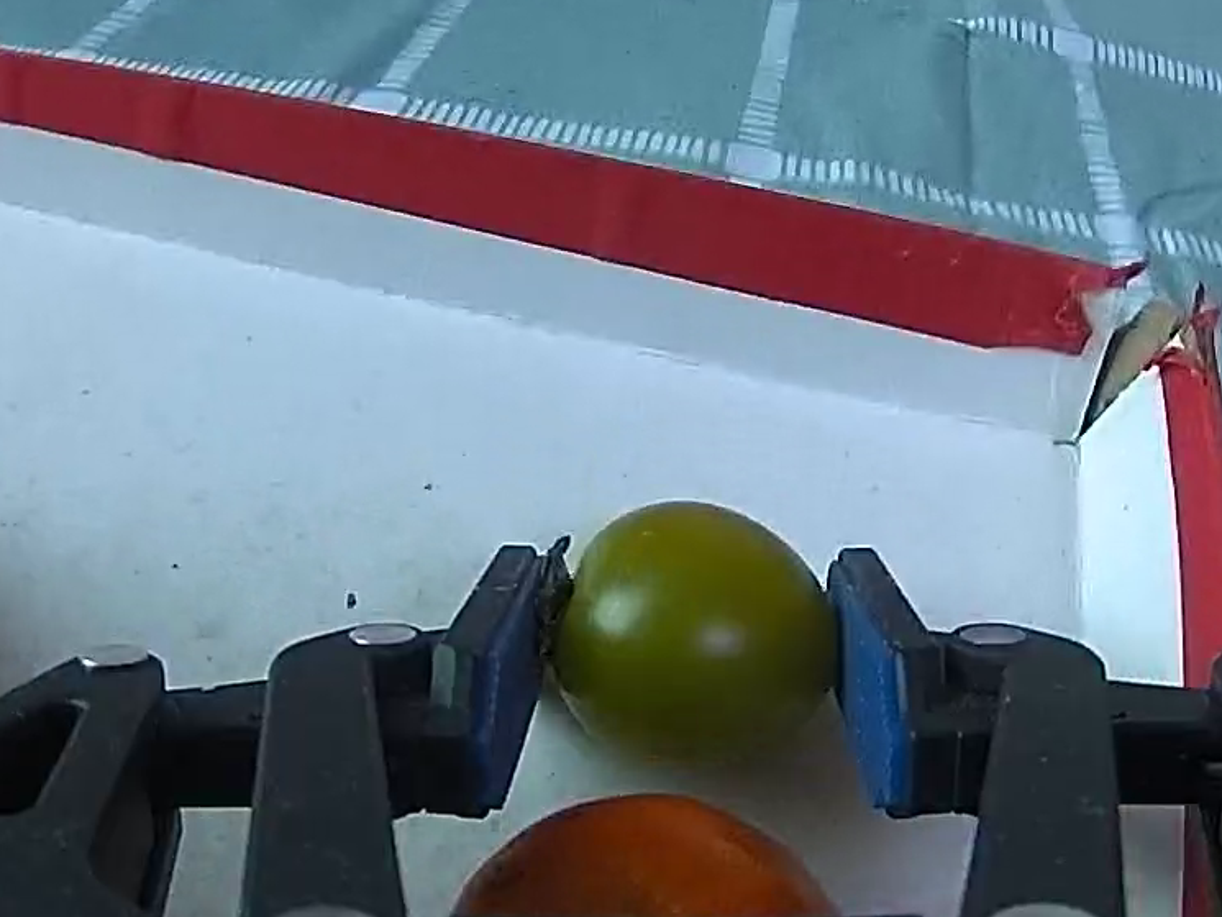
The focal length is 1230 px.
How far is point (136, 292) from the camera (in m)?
0.214
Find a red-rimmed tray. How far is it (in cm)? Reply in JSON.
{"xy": [437, 182], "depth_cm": 21.2}
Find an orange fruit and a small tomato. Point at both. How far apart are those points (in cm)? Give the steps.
Orange fruit: at (643, 860), depth ~ 11.2 cm
Small tomato: at (696, 622), depth ~ 12.3 cm
Difference across the image ~ 2.3 cm
Depth difference = 12.3 - 11.2 = 1.1 cm
Distance = sqrt(difference across the image**2 + depth difference**2) = sqrt(2.3**2 + 1.1**2) = 2.5 cm
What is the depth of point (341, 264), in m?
0.220
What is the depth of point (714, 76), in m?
0.315
